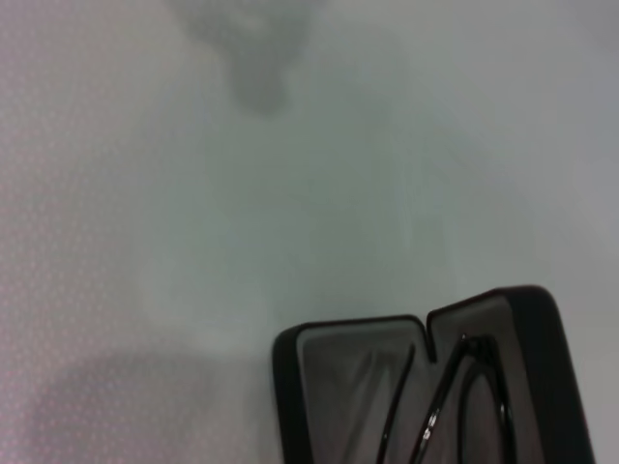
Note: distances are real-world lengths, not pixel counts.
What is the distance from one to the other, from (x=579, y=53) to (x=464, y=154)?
0.646 feet

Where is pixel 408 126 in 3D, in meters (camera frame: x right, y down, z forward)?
(0.046, -0.053, 0.290)

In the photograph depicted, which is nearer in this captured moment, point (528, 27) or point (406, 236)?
point (406, 236)

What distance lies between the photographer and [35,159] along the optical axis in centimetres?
17.8

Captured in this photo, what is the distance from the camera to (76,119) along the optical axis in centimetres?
18.9

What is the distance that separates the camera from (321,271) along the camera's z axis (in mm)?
232

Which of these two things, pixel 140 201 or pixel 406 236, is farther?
pixel 406 236

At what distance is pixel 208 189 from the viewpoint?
0.211 meters

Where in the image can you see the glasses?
(444,387)

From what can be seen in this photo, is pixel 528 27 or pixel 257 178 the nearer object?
pixel 257 178

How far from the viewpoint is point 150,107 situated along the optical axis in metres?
0.206

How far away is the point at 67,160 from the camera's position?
184 mm

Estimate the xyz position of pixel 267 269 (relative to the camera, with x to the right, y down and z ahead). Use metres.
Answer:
(-0.018, 0.013, 0.218)

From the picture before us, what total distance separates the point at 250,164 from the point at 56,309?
88mm

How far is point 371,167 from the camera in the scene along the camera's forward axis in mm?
266

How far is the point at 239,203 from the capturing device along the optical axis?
218 mm

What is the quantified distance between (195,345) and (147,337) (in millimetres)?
17

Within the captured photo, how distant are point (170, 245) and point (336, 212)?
0.076 meters
